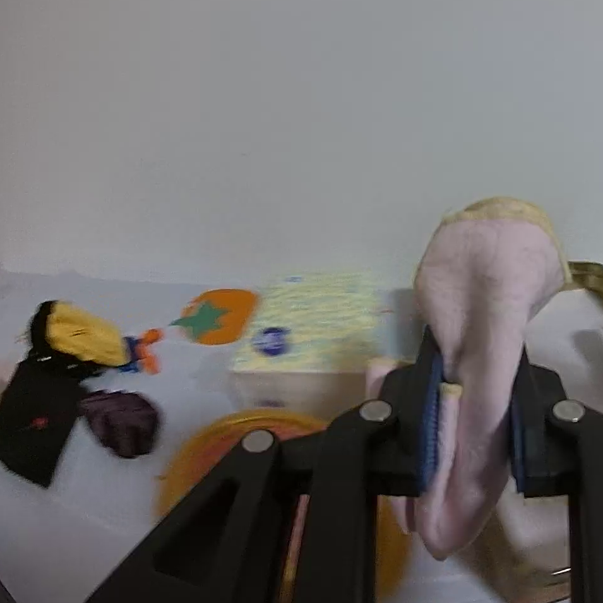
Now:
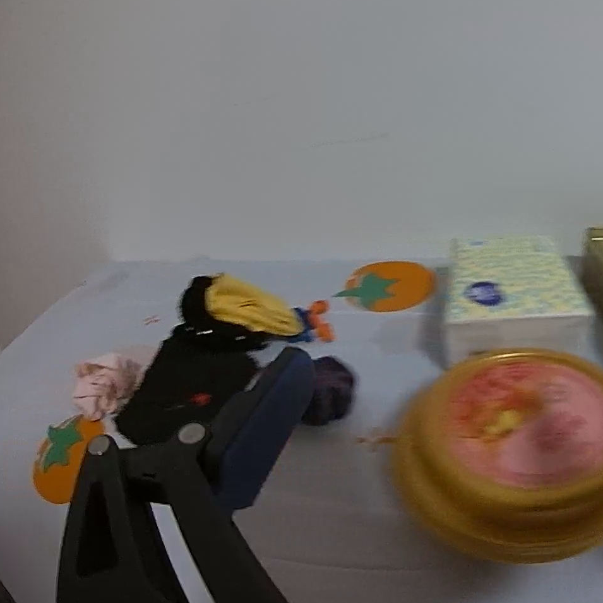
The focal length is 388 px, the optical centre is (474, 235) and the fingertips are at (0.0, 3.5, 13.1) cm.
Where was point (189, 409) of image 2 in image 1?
[31, 431]
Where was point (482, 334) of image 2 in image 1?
[264, 385]
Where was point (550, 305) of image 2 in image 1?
[332, 360]
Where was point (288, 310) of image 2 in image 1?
[118, 339]
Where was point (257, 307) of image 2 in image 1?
[87, 336]
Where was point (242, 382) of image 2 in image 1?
[72, 409]
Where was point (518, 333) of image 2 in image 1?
[297, 387]
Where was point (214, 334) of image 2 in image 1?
[53, 361]
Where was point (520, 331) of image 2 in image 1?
[298, 385]
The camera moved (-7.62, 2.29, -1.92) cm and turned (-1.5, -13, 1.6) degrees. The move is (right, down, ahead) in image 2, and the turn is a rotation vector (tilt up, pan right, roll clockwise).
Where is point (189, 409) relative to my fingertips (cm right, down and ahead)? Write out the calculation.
Match in image 1: (31, 431)
Lens distortion: too large to triangulate
Depth by eye ≈ 16.6 cm
Right of the camera ≈ -16.9 cm
Down from the camera ≈ 10.3 cm
From the fingertips = (right, down, depth) - fingertips = (-16.9, 10.3, 16.6) - (0.0, 3.5, 13.1) = (-16.9, 6.8, 3.5) cm
Between the fingers? no
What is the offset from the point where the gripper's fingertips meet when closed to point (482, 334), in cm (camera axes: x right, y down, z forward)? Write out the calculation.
Match in image 1: (264, 385)
Lens distortion: too large to triangulate
Depth by eye ≈ 22.6 cm
Right of the camera = (x - centre x) × depth / focal length = (482 - 474) × 22.6 / 388 = 0.5 cm
Down from the camera = (y - centre y) × depth / focal length = (334 - 235) × 22.6 / 388 = 5.8 cm
From the fingertips = (right, down, depth) - fingertips = (0.5, 5.8, 22.6) - (0.0, 3.5, 13.1) = (0.5, 2.3, 9.5) cm
Between the fingers? no
